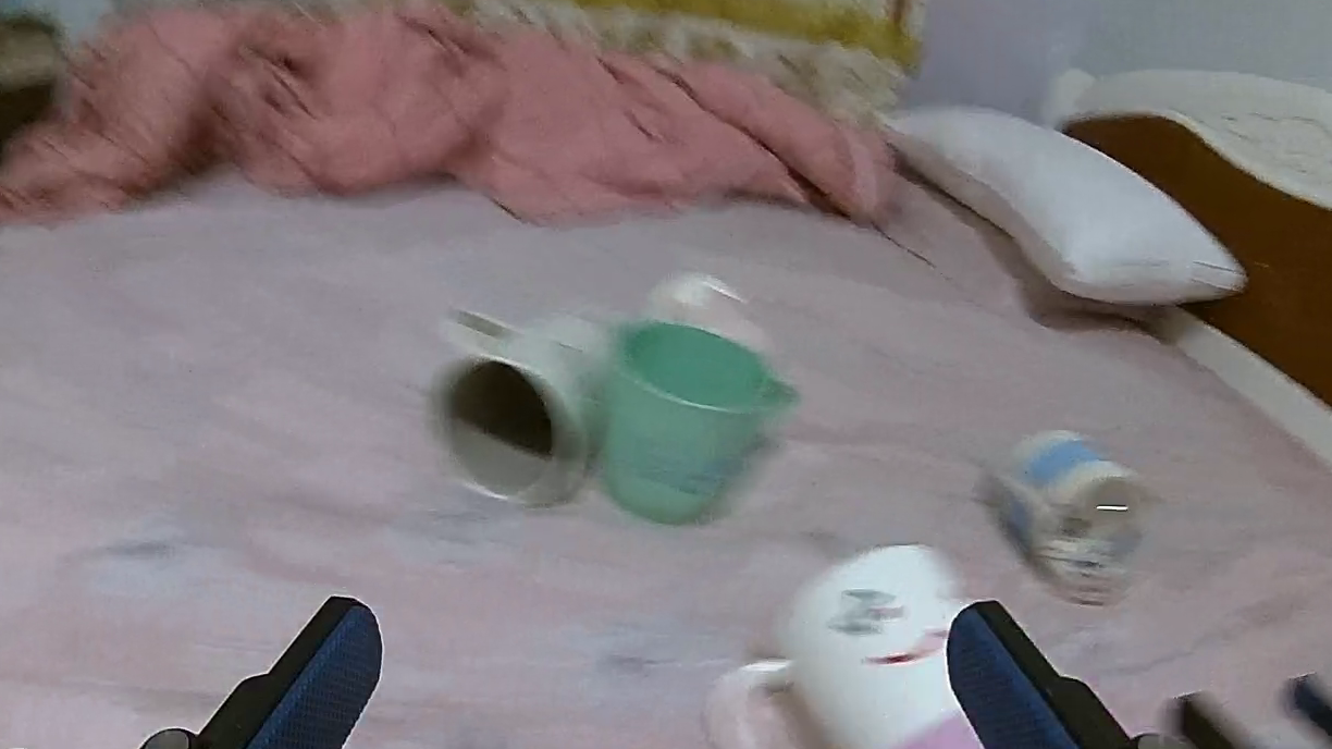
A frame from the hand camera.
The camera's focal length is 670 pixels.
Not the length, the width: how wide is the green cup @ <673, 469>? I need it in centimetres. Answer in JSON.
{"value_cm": 8.4}
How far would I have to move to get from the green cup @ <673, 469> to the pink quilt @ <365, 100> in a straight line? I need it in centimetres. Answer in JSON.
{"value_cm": 81.8}
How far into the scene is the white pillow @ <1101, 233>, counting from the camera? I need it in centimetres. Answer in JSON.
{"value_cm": 72.9}
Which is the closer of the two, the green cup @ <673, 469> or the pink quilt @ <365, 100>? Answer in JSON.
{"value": "green cup"}
